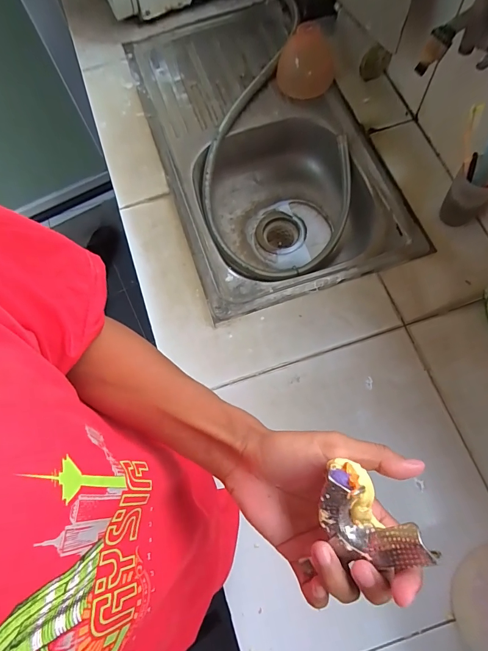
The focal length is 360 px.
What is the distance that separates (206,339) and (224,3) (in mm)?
811

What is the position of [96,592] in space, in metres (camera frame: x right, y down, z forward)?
(-0.092, 0.166, 0.200)

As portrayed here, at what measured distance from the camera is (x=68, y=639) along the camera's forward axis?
0.570 feet

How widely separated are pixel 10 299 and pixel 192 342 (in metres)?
0.36

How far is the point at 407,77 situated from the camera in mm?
772

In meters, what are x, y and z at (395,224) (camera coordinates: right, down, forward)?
(0.277, -0.175, 0.687)

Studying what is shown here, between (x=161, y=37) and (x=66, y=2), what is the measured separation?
347mm

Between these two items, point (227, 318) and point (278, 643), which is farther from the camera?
point (227, 318)

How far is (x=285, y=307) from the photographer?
0.61 m

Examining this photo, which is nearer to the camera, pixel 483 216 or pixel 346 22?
pixel 483 216

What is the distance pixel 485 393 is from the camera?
0.53 metres

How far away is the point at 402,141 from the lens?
0.75 meters

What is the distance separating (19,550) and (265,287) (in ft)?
1.76

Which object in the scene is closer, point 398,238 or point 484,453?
point 484,453

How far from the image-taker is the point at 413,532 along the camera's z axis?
0.19 meters

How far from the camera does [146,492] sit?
260 millimetres

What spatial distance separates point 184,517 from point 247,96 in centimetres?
80.0

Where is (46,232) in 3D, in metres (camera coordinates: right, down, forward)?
(-0.147, -0.065, 0.281)

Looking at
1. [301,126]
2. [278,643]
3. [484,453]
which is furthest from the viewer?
[301,126]

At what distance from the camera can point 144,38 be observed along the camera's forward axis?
91.4cm

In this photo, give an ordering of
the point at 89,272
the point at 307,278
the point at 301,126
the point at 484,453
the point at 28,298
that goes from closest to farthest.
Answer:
the point at 28,298 < the point at 89,272 < the point at 484,453 < the point at 307,278 < the point at 301,126

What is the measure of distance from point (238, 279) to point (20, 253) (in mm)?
409

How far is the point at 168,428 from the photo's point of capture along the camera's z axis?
286mm
